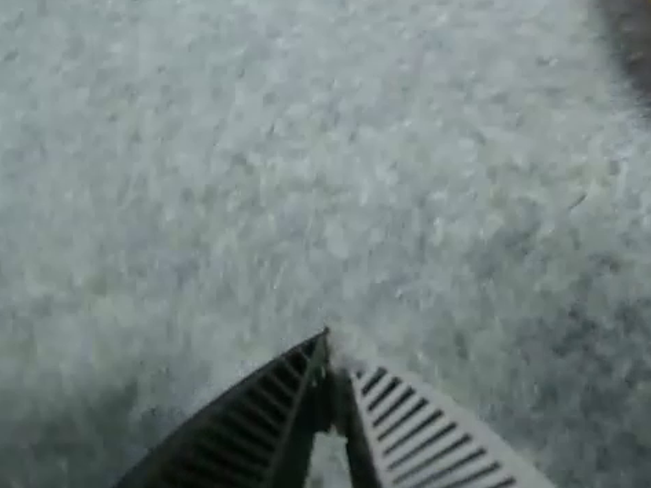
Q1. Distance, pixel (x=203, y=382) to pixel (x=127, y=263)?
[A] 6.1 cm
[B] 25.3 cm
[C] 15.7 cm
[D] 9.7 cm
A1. A

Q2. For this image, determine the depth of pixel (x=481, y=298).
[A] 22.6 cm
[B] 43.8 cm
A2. A

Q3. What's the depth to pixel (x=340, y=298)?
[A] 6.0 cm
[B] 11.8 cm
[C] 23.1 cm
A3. C

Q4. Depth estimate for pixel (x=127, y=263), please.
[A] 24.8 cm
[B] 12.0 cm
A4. A

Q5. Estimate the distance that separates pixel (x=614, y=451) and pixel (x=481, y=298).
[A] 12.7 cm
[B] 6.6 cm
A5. B

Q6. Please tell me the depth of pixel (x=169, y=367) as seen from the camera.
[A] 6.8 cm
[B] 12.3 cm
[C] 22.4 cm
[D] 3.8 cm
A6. C

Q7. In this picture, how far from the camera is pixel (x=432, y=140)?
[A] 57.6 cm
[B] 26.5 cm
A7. B

